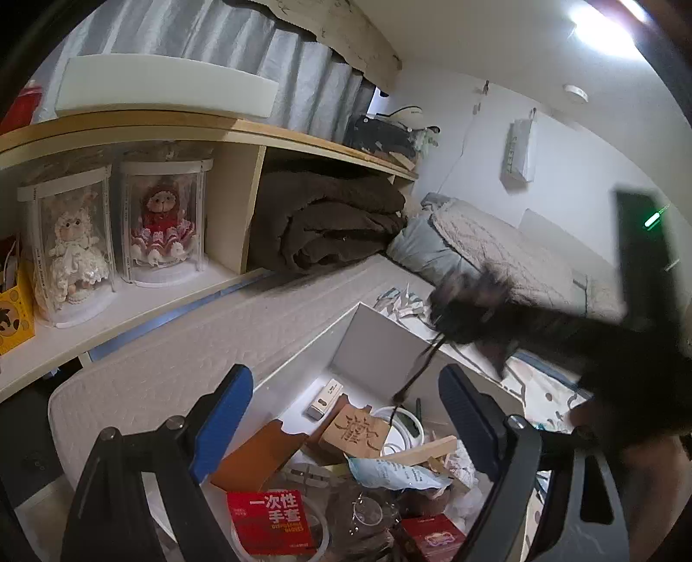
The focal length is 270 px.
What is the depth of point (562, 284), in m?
0.792
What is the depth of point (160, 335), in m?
0.332
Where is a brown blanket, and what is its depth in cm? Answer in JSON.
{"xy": [311, 221], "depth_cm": 46.3}
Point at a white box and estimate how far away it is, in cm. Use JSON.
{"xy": [363, 350], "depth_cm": 34.9}
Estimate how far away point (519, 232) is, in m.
0.967
